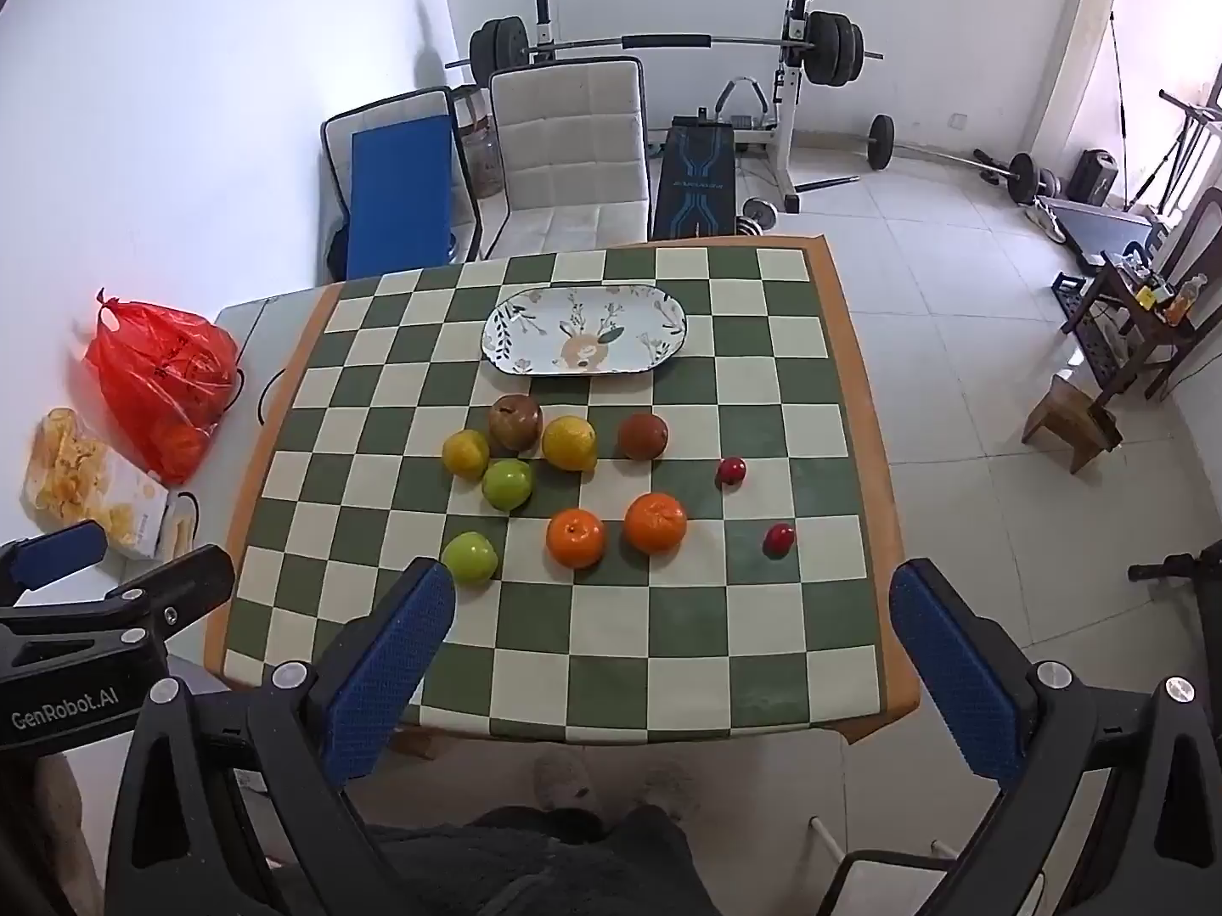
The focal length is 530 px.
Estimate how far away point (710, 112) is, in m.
2.163
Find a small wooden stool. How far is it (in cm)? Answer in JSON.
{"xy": [1064, 412], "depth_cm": 128.1}
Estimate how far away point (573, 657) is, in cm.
48.4
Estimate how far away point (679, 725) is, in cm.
44.5
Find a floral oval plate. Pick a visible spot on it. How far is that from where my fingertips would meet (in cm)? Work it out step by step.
Where the fingertips would meet: at (675, 556), depth ≈ 12.9 cm
Floral oval plate: at (606, 328), depth ≈ 71.2 cm
Forward = object depth − fingertip depth = 71.2 − 12.9 = 58.3 cm
Right of the fingertips ≈ -8.9 cm
Down from the fingertips ≈ -15.2 cm
Total distance = √(forward² + right² + down²) = √(58.3² + (-8.9)² + (-15.2)²) = 60.9 cm
